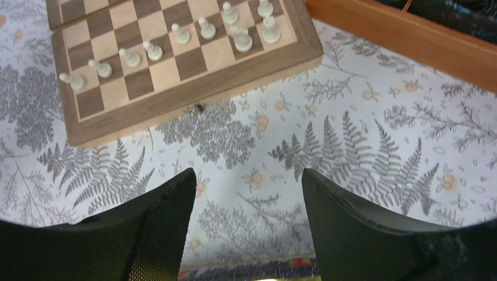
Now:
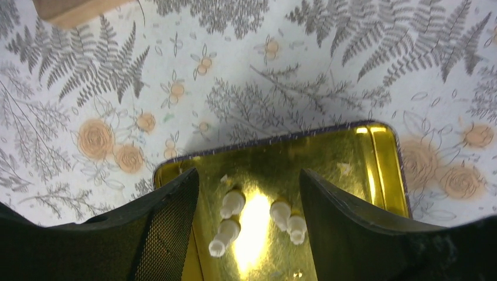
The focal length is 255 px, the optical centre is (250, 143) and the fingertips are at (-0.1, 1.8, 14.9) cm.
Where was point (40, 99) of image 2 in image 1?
[57, 205]
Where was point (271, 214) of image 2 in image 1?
out of view
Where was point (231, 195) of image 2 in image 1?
out of view
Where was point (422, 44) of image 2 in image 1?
[383, 185]
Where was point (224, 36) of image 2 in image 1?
[217, 165]
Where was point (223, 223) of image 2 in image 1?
out of view
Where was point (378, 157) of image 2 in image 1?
out of view
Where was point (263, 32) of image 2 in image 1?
[249, 165]
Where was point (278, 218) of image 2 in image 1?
out of view
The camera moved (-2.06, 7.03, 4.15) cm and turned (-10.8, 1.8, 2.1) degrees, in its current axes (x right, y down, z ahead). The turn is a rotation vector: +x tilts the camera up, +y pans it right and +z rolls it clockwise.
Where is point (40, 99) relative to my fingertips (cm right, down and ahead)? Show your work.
In image 1: (57, 205)
Lens distortion: small
With the camera's turn undone = (57, 205) rotated by (10.8, -1.8, -2.1) degrees = (52, 164)
Parallax in y = 164 - 99 = 65 px
Pixels from centre = 164 - 143 = 21 px
Depth = (focal length * move down - pixels from centre * move ahead) / parallax = (255 * 7.03 - 21 * 4.15) / 65 = (1792.65 - 87.15) / 65 = 1705.5 / 65 = 26.2 cm
Right of the camera: about -22.0 cm
Down from the camera: about -4.6 cm
Offset = (right, down, depth) - fingertips = (-22.0, -4.6, 26.2) - (-0.1, 1.8, 14.9) = (-21.9, -6.4, 11.3) cm
Between the fingers? no
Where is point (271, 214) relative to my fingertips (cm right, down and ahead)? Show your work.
In image 1: out of view, so can't triangulate
Depth: about 21.3 cm
Right of the camera = (x - centre x) * depth / focal length = (271 - 250) * 21.3 / 255 = 1.8 cm
Down from the camera = (y - centre y) * depth / focal length = (214 - 143) * 21.3 / 255 = 5.9 cm
Offset = (right, down, depth) - fingertips = (1.8, 5.9, 21.3) - (-0.1, 1.8, 14.9) = (1.9, 4.1, 6.4) cm
Between the fingers? no
